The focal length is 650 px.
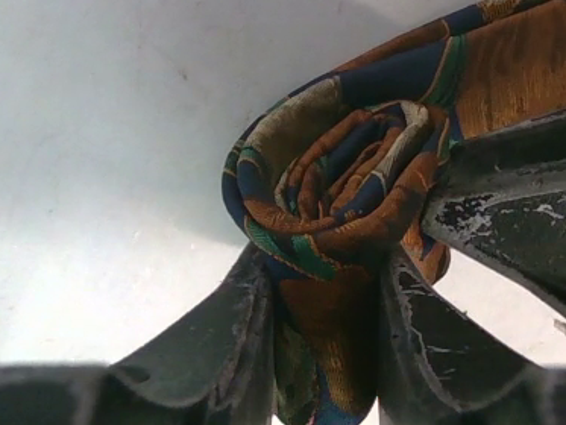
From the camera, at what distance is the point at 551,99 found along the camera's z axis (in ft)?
0.58

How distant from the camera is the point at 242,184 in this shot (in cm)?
12.9

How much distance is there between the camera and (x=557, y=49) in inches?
6.87

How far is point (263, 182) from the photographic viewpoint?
0.13 metres

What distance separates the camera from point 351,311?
12.0 cm

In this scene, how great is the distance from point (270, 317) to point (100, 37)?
0.246 feet

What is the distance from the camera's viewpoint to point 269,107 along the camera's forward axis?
16.4 cm

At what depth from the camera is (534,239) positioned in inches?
5.41

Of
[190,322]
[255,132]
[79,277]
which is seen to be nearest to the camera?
[190,322]

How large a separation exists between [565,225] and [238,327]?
76 millimetres

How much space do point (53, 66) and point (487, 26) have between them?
108mm

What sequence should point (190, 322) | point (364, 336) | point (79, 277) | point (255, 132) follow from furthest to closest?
point (79, 277) > point (255, 132) > point (364, 336) > point (190, 322)

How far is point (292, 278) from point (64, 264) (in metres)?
0.07

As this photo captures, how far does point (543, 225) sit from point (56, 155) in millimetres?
108

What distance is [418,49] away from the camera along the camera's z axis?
0.535 feet

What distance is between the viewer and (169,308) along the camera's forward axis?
0.583 ft

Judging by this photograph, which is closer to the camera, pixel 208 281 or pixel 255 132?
pixel 255 132

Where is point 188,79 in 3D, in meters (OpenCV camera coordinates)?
(-0.022, -0.031, 0.154)

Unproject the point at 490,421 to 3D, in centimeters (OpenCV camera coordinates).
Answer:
(1.4, 1.4, 4.4)

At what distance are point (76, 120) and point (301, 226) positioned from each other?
63mm

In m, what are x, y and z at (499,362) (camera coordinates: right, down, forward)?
(0.026, 0.018, 0.077)

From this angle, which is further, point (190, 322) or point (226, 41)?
point (226, 41)
